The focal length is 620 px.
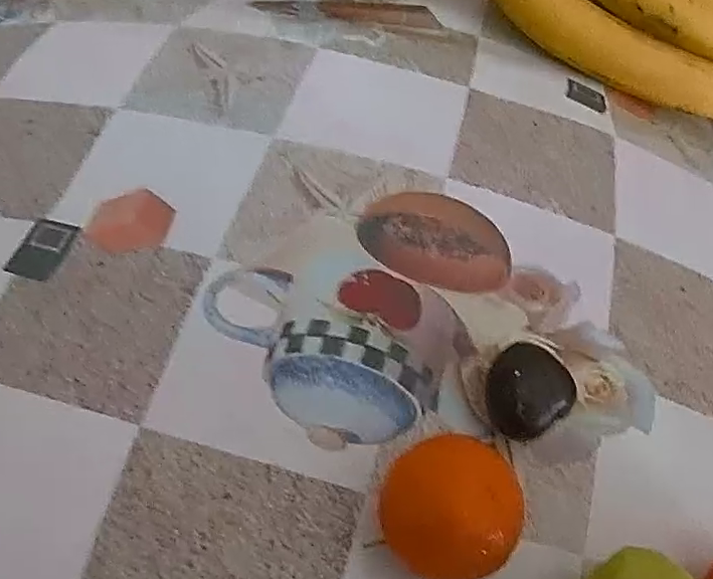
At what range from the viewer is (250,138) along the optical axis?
0.752ft

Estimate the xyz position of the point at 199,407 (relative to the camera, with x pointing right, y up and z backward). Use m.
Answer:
(-0.044, -0.032, -0.168)

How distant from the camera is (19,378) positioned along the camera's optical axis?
0.167m

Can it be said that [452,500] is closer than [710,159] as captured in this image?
Yes

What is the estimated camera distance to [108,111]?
23.3cm

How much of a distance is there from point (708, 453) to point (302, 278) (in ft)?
0.480

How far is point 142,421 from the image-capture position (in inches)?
6.43

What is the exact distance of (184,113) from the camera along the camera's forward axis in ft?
0.769

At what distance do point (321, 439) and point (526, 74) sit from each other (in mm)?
204

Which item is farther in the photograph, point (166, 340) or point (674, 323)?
point (674, 323)

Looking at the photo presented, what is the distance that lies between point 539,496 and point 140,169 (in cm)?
17.5

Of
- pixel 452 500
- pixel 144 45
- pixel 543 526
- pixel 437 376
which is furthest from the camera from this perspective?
pixel 144 45

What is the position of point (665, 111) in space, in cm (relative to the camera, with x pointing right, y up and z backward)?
(15.8, 10.3, -28.8)

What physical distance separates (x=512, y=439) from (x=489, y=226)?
0.081 metres

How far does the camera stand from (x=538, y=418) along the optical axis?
16.1cm

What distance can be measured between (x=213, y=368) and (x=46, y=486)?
0.193 ft

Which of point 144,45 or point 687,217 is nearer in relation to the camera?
point 687,217

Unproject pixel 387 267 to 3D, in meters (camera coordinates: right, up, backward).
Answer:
(0.010, 0.007, -0.203)

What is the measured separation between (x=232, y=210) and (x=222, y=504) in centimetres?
10.2

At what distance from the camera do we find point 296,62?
0.258 metres

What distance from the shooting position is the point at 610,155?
25.0cm

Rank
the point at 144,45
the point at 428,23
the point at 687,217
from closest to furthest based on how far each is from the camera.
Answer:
1. the point at 687,217
2. the point at 144,45
3. the point at 428,23

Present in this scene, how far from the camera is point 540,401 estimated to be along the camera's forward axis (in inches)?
6.35
